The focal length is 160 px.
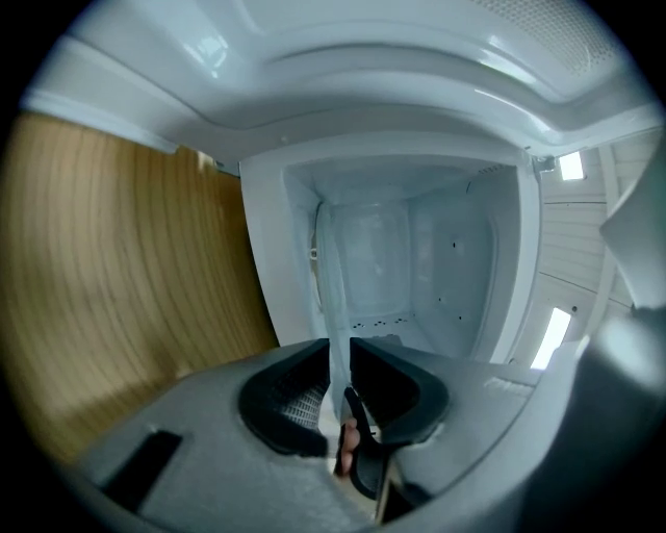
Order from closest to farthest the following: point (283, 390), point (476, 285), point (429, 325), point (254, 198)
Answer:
1. point (283, 390)
2. point (254, 198)
3. point (476, 285)
4. point (429, 325)

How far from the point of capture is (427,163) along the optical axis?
0.081 m

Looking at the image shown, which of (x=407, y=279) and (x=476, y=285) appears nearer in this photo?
(x=476, y=285)

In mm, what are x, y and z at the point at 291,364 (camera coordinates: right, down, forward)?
(-20, 47, 65)

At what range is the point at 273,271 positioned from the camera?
0.300ft

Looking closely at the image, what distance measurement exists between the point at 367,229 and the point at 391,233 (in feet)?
0.167

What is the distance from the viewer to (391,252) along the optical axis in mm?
320

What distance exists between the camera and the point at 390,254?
0.321 metres

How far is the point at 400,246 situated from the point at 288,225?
0.282 metres

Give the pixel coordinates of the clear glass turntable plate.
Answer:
(331,280)

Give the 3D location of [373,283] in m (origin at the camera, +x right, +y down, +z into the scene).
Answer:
(0.084, 0.043, 0.339)

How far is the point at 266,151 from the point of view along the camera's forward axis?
6.9 centimetres

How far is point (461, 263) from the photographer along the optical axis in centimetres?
17.3

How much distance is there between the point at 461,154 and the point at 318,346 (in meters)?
0.141

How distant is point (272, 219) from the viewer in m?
0.084

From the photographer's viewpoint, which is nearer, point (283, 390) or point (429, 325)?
point (283, 390)

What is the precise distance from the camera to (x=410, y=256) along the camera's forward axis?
0.317 m

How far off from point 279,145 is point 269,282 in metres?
0.078
